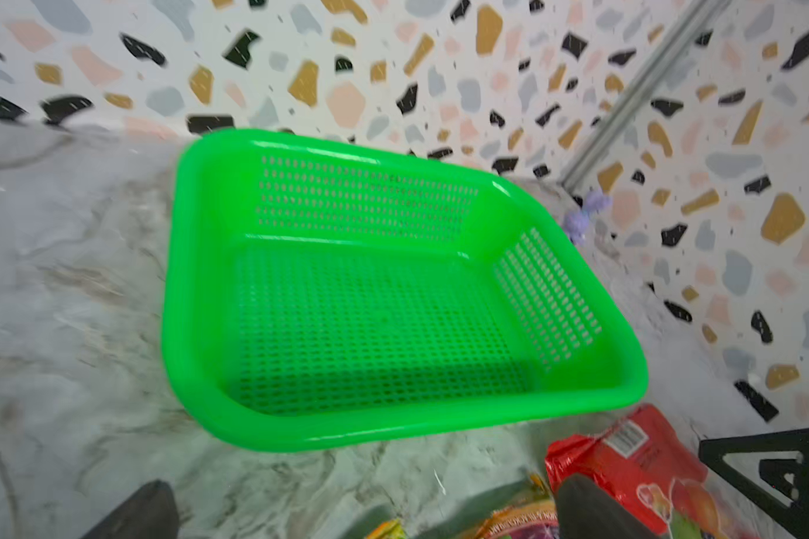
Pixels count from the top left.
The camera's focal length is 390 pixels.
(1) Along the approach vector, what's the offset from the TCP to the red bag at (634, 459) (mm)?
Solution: About 161 mm.
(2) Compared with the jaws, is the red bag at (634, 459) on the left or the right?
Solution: My answer: right.
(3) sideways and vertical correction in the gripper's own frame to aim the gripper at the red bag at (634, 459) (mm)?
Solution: You'd move 221 mm to the right and 183 mm down.
